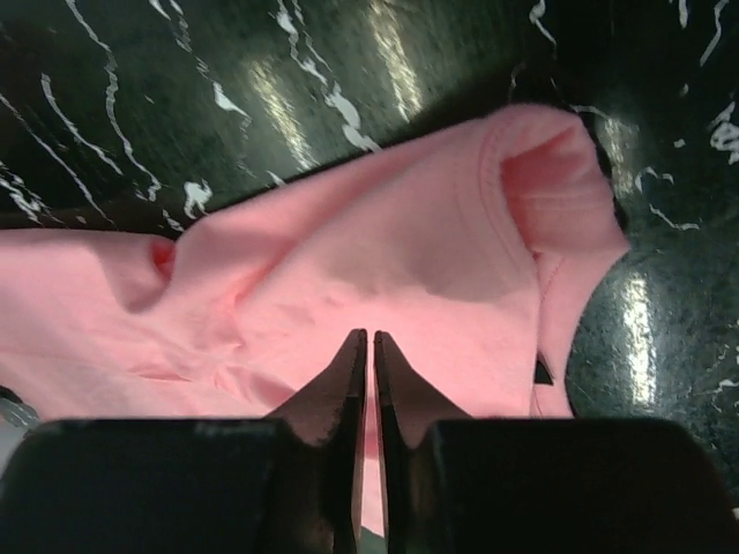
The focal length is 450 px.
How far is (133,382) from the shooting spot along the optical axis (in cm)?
34.5

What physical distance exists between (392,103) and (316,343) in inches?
4.14

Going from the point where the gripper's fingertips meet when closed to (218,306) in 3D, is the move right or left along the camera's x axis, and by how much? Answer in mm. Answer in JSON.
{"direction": "left", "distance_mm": 61}

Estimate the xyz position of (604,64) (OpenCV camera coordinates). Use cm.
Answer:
(5.1, -4.9, 10.0)

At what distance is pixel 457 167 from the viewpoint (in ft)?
0.374

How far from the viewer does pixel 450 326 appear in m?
0.159

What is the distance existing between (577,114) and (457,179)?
3.2cm

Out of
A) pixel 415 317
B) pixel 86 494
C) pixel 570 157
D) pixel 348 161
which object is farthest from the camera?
pixel 415 317

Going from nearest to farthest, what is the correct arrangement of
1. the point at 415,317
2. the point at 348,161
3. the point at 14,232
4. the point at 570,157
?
1. the point at 570,157
2. the point at 348,161
3. the point at 415,317
4. the point at 14,232

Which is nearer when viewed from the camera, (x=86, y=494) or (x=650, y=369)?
(x=86, y=494)

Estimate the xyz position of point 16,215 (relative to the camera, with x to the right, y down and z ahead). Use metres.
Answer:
(-0.187, -0.035, 0.234)

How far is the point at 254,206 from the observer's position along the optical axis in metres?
0.162

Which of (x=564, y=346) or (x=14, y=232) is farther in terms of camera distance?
(x=14, y=232)

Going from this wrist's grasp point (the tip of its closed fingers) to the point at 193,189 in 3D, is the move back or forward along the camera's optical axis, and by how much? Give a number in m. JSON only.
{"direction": "forward", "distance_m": 0.025}

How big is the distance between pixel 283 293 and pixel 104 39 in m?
0.099

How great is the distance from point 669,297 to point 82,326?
319 mm

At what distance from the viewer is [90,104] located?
0.161 meters

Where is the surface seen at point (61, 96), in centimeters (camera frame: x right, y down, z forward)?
(-11.4, -6.8, 16.4)

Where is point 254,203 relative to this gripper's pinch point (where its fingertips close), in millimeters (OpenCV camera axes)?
(-41, -47, 13)

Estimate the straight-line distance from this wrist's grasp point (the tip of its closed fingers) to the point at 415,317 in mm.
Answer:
21

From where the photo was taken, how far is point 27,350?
383 mm

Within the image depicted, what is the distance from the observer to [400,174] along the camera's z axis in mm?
124

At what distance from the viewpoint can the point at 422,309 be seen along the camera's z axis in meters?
0.157

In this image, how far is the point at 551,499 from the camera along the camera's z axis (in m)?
0.030

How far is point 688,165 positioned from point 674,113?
1.4cm

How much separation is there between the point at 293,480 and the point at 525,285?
11.3cm

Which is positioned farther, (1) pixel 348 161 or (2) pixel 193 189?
(2) pixel 193 189
